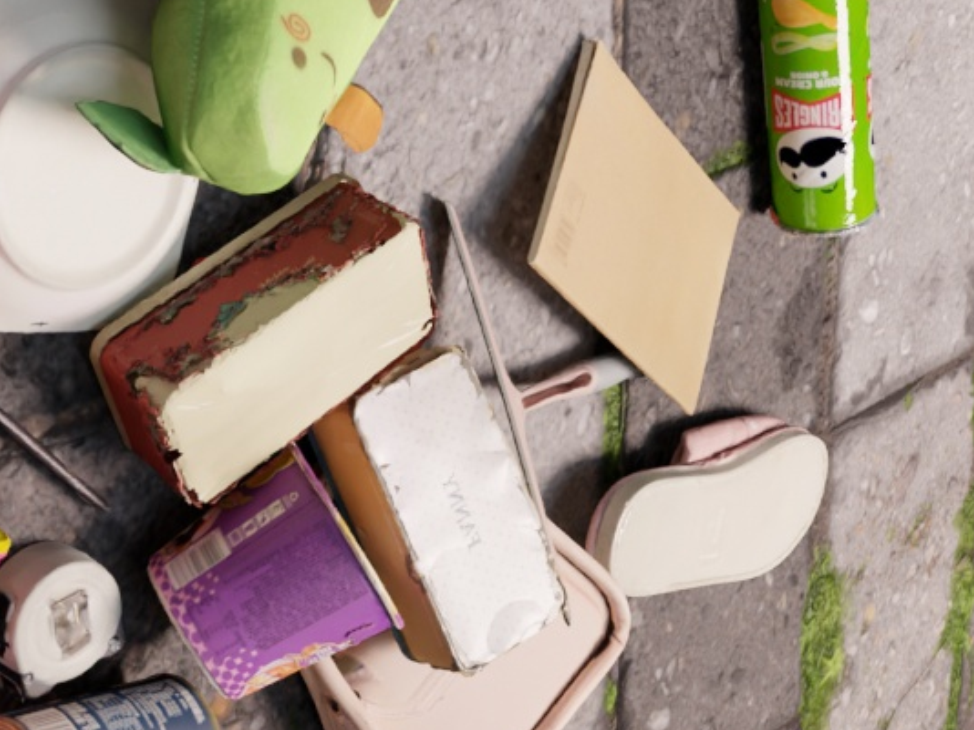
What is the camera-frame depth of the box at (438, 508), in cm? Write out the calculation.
Edges: (381, 374), (507, 651)
Physical size across the view: about 16.5 cm
Apparent size = sqrt((507 - 381)^2 + (651 - 374)^2) = 304 px
Focal length: about 1670 px
Distance from the camera = focal length * physical size / apparent size = 1670 * 16.5 / 304 = 90.6 cm
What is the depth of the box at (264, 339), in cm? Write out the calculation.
Edges: (126, 442), (417, 221)
Physical size across the view: about 17.9 cm
Apparent size = sqrt((417 - 126)^2 + (442 - 221)^2) = 365 px
Distance from the camera = focal length * physical size / apparent size = 1670 * 17.9 / 365 = 81.9 cm
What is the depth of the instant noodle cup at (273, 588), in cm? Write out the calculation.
Edges: (239, 483), (338, 653)
Physical size across the view: about 10.0 cm
Apparent size = sqrt((338 - 239)^2 + (653 - 483)^2) = 197 px
Distance from the camera = focal length * physical size / apparent size = 1670 * 10.0 / 197 = 84.8 cm
